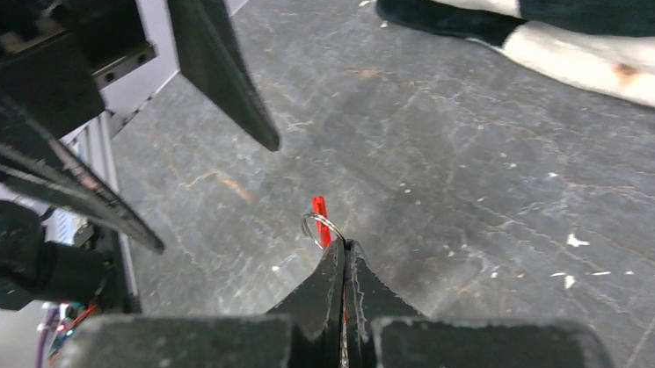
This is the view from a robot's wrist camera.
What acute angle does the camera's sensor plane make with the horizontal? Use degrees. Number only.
40
